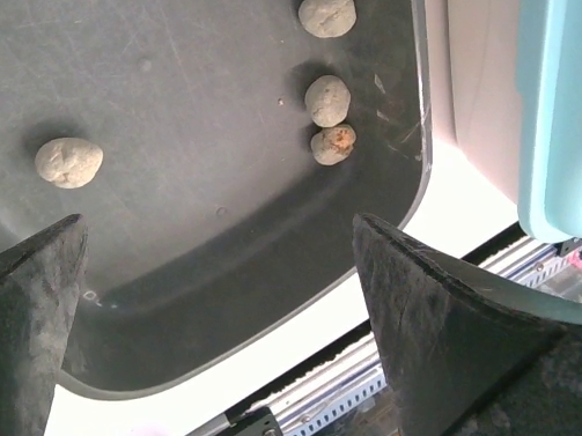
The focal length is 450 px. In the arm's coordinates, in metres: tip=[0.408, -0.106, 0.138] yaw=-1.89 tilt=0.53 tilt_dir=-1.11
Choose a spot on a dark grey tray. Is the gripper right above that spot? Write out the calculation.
Dark grey tray: pixel (26, 17)
Where the gripper would land: (135, 103)
Offset right in the image ~ -0.046 m
Offset up in the image ~ 0.050 m
Image right, in the arm's axes = (cos(yaw), sin(yaw)) = (cos(-1.89), sin(-1.89)) = (-0.314, -0.949)
Image up, in the arm's axes = (-sin(yaw), cos(yaw)) = (0.949, -0.314)
Move = offset right * image right + offset up * image up = -0.046 * (-0.314, -0.949) + 0.050 * (0.949, -0.314) = (0.062, 0.028) m
New position = tip + move = (0.408, -0.106) + (0.062, 0.028) = (0.470, -0.078) m
Length of the move = sqrt(0.062**2 + 0.028**2) = 0.068 m
Lined up (within 0.02 m)? 0.068 >= 0.02, so no
